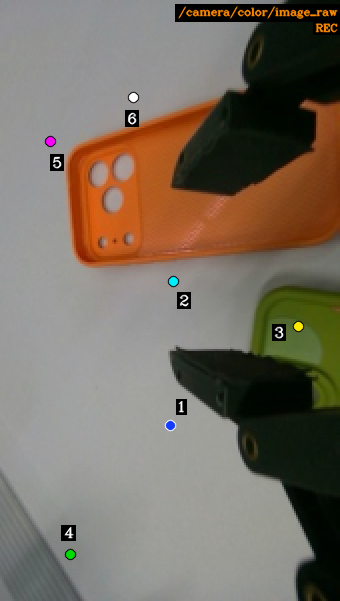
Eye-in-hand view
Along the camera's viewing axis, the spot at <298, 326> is 0.14 m out.
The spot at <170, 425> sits 0.19 m from the camera.
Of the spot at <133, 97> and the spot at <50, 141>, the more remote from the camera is the spot at <50, 141>.
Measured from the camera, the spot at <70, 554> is 0.26 m away.
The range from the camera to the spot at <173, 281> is 0.18 m.
